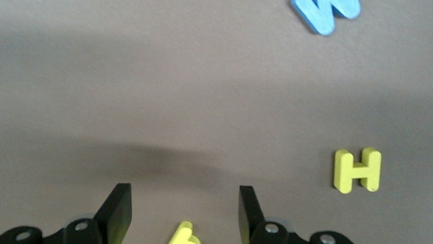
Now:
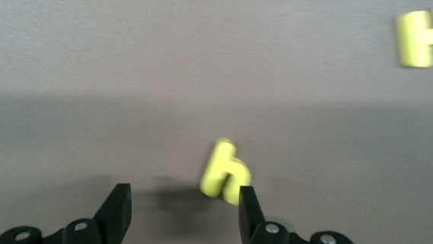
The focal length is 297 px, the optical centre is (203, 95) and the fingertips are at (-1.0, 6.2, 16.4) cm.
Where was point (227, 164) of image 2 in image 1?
[185, 243]
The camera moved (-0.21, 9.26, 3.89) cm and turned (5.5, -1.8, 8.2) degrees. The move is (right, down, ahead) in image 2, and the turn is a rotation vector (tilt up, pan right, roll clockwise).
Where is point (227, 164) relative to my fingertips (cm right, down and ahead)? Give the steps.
Match in image 1: (185, 243)
Lens distortion: small
Corrected for the turn = (185, 243) rotated by (-5.5, 1.8, -8.2) degrees = (218, 281)
Disparity in y = 281 - 164 = 117 px
Pixels from centre = 281 - 95 = 186 px
Depth = (focal length · move down - pixels from centre · move ahead) / disparity = (297 · 9.26 - 186 · 3.89) / 117 = (2750.22 - 723.54) / 117 = 2026.68 / 117 = 17.3 cm
Right of the camera = (x - centre x) · depth / focal length = (227 - 203) · 17.3 / 297 = 1.4 cm
Down from the camera = (y - centre y) · depth / focal length = (164 - 95) · 17.3 / 297 = 4.0 cm
From the fingertips = (right, down, depth) - fingertips = (1.4, 4.0, 17.3) - (-1.0, 6.2, 16.4) = (2.4, -2.2, 0.9) cm
Between the fingers? no
